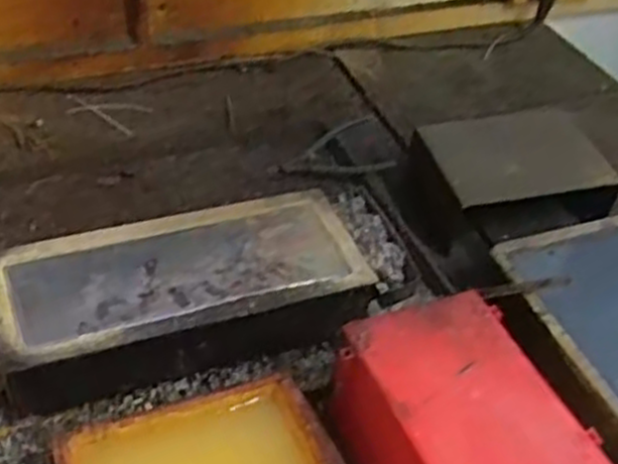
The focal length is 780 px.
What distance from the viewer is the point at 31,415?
67.3cm

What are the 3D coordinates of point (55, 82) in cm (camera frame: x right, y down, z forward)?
(-34.8, -20.5, 108.1)

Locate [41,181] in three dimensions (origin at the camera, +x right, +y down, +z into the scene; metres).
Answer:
(-0.309, -0.059, 0.905)

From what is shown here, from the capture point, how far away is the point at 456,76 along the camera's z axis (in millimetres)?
1276

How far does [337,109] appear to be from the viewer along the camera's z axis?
1126 mm

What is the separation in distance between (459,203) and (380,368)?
33.5 cm

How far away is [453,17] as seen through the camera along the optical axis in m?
1.337

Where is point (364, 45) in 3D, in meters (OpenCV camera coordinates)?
(0.088, -0.296, 1.267)

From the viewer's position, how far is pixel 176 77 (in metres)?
1.113

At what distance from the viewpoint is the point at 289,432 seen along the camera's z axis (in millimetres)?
635

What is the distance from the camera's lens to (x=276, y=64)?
118.9cm

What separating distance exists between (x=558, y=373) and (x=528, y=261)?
0.163 m

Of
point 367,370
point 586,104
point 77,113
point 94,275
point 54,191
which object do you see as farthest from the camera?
point 586,104

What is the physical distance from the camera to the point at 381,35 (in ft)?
4.209

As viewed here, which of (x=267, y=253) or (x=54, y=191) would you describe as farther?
(x=54, y=191)

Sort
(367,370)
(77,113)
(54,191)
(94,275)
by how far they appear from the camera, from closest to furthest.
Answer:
1. (367,370)
2. (94,275)
3. (54,191)
4. (77,113)

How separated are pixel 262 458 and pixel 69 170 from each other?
0.480 meters

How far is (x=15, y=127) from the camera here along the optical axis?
39.66 inches

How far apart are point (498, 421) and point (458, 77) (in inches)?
30.98

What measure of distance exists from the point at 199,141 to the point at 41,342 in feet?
1.380

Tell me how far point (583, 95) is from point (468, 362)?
0.744 m

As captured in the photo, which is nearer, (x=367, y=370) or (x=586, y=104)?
(x=367, y=370)
